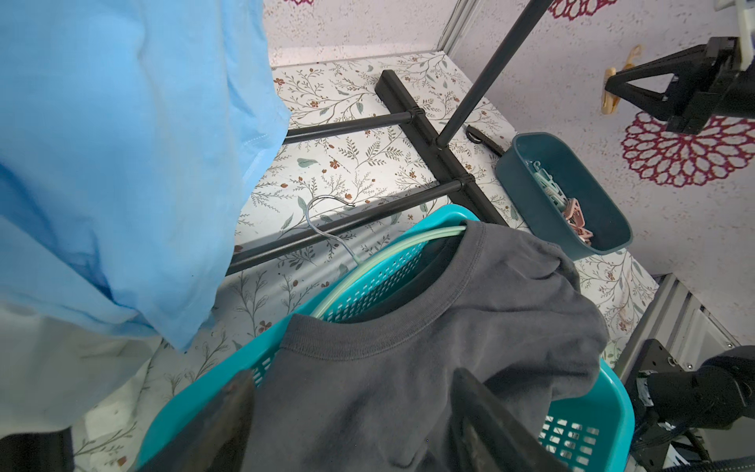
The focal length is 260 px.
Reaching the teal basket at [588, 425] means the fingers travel 225 mm to the right, 185 mm down and 89 mm forward.
